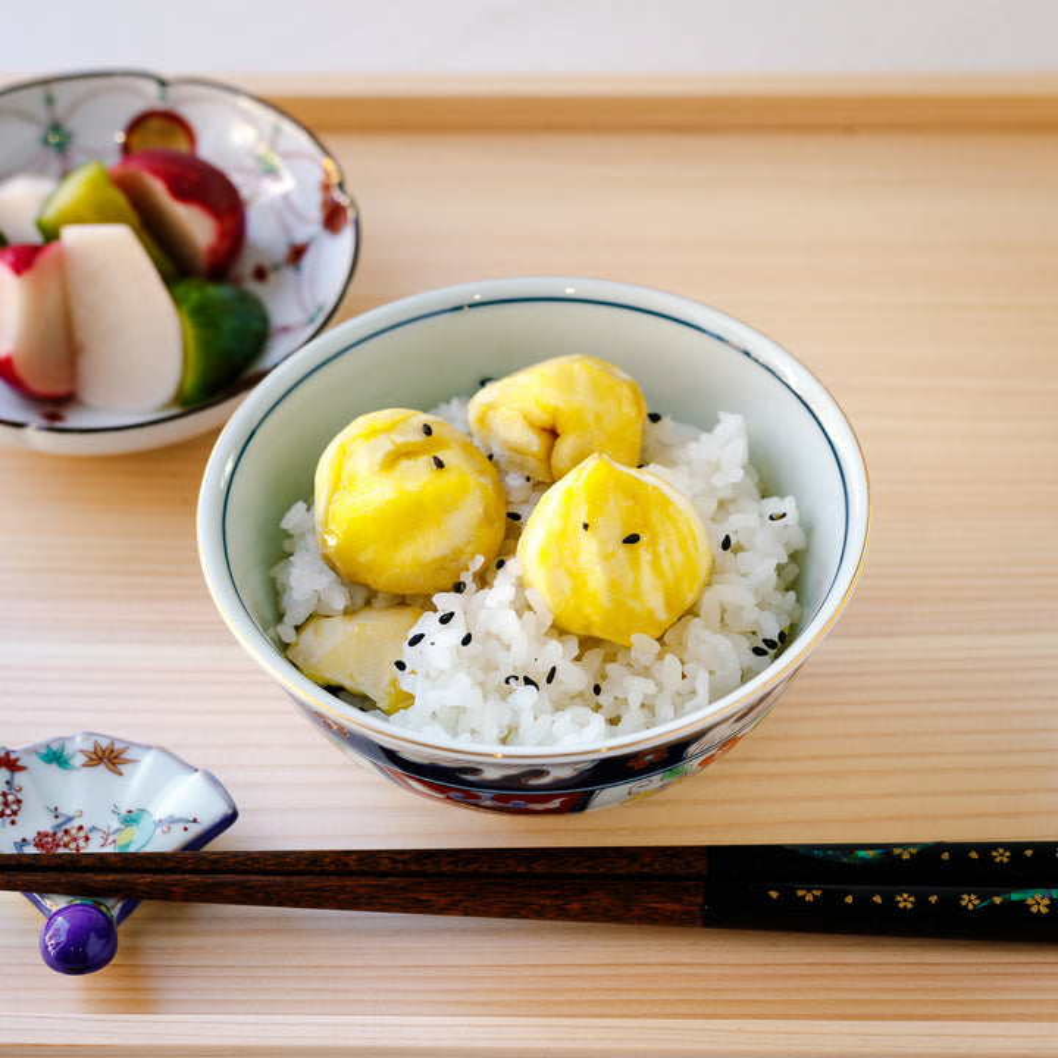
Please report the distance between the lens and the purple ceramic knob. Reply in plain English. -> About 0.276 m.
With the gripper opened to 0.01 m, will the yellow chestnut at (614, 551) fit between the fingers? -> no
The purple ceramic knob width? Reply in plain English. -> Close to 0.012 m.
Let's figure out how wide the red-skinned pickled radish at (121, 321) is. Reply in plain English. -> That'd be about 0.023 m.
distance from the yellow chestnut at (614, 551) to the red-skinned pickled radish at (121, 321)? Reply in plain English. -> Somewhere around 0.154 m.
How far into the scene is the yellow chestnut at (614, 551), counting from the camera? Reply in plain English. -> About 0.277 m.
